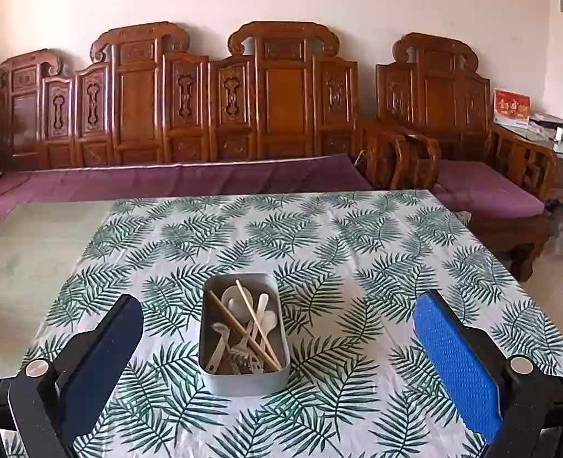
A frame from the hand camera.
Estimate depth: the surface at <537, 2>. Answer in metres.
1.3 m

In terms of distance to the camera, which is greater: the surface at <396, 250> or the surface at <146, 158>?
the surface at <146, 158>

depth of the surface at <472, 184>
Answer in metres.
1.3 m

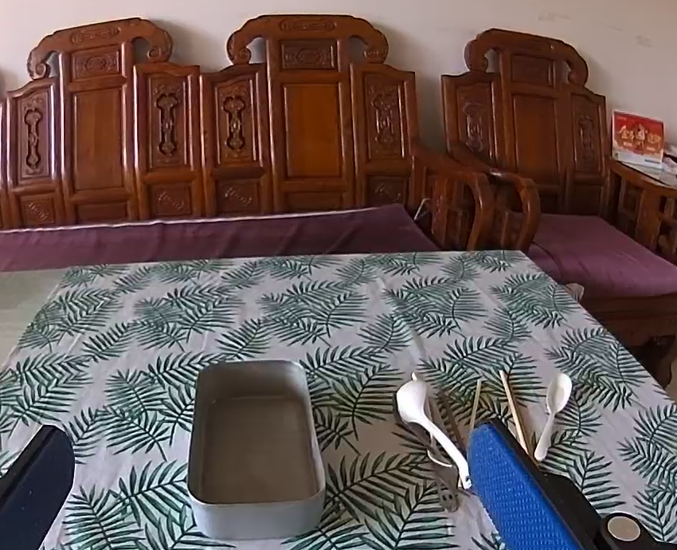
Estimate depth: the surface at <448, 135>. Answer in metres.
1.6 m

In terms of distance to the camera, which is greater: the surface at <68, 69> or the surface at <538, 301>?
the surface at <68, 69>

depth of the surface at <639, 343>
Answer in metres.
1.2 m

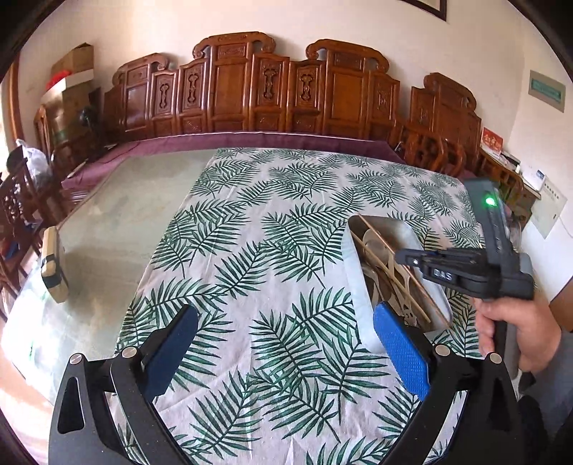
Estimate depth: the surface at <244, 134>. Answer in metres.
1.1 m

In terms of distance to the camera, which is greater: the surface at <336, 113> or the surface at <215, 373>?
the surface at <336, 113>

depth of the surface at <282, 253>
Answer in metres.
0.3 m

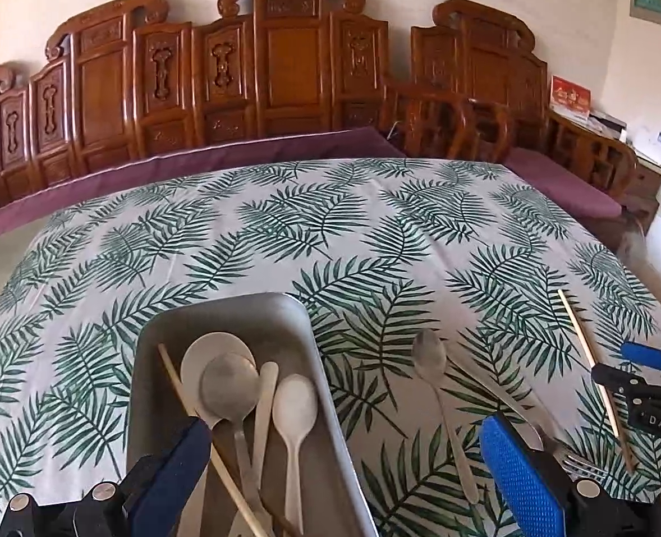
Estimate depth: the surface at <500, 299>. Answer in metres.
0.3 m

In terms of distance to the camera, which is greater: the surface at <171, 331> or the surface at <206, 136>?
the surface at <206, 136>

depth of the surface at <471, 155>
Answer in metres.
0.8 m

